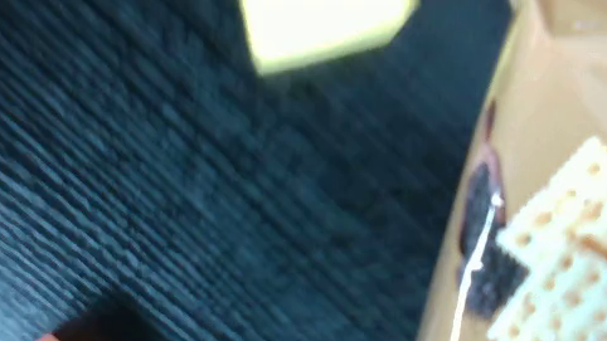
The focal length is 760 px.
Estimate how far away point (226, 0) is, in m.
0.207
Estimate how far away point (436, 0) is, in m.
0.203
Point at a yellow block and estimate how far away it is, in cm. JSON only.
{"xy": [311, 10], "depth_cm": 17.3}
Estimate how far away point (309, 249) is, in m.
0.221
